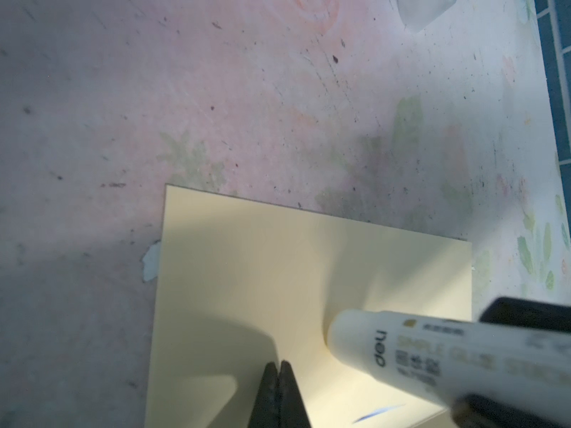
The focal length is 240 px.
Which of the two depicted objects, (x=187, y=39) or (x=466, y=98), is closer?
(x=187, y=39)

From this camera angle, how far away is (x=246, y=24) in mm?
108

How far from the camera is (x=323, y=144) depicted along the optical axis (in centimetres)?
12.4

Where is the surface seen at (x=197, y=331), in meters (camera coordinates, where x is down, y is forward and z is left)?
(0.039, 0.081, 0.031)

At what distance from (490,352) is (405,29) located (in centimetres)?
19.2

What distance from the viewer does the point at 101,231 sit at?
71 mm

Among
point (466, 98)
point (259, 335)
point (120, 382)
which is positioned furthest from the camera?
point (466, 98)

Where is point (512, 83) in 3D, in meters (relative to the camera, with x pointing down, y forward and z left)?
(-0.133, 0.287, -0.249)

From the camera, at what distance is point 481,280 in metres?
0.205

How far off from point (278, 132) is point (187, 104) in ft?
0.126

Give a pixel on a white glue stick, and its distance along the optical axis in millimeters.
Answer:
(424, 352), 71 millimeters

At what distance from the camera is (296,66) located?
120 millimetres

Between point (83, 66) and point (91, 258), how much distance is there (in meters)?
0.055

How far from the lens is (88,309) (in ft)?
0.218

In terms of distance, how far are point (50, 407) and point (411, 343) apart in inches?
4.19

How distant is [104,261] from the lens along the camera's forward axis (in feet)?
0.230

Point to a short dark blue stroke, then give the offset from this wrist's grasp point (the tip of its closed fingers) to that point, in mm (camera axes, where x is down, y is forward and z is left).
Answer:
(380, 410), offset (43, 37, -57)

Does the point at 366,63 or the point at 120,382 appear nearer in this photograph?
the point at 120,382

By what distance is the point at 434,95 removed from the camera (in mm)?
190
